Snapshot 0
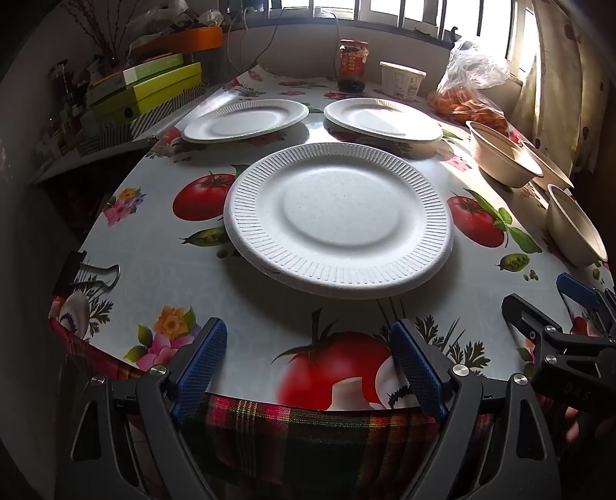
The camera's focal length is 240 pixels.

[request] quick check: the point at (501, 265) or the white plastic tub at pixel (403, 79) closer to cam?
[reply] point at (501, 265)
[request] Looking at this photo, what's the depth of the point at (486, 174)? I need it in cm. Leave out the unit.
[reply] 23.9
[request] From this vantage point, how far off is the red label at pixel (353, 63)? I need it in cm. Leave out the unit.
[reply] 38.8
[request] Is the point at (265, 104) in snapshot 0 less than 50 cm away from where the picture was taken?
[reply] Yes
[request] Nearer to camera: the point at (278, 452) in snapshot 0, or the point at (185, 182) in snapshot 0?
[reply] point at (278, 452) in snapshot 0
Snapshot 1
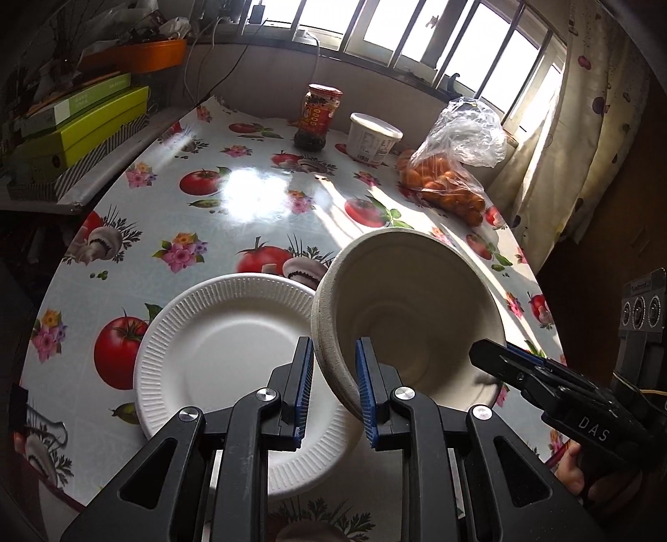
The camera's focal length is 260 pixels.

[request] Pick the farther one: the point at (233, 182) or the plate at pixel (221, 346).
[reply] point at (233, 182)
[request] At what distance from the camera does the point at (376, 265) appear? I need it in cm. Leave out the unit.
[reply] 16.7
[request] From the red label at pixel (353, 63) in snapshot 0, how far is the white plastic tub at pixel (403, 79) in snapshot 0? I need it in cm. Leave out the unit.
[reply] 12.5
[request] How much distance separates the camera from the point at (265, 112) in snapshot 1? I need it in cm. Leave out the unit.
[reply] 56.5
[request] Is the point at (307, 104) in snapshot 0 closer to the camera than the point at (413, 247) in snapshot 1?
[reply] No
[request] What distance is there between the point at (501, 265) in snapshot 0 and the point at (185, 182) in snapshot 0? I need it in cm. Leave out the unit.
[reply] 29.9
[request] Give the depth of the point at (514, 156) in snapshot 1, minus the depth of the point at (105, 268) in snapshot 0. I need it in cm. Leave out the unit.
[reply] 47.5
